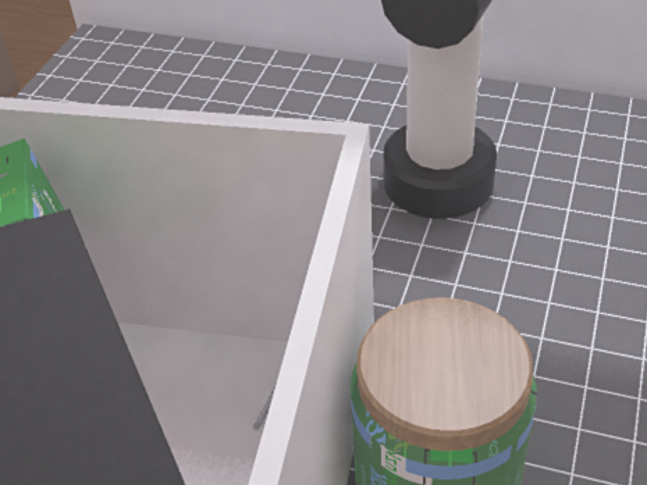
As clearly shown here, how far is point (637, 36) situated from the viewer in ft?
2.307

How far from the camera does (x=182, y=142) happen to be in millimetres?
470

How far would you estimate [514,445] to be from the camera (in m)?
0.411

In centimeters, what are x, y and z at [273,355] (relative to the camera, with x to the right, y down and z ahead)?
(-3.1, 7.0, 56.3)

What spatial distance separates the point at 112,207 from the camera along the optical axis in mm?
514

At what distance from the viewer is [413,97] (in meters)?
0.603

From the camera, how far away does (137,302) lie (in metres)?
0.571

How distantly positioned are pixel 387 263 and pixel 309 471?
0.262 metres

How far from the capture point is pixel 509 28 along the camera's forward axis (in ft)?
2.404

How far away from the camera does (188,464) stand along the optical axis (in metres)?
0.511

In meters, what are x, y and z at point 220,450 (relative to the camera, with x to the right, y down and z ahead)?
(-0.058, 0.119, 0.516)

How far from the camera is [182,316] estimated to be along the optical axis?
1.877 feet

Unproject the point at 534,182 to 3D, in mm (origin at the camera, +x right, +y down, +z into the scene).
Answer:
(155, -44, 669)
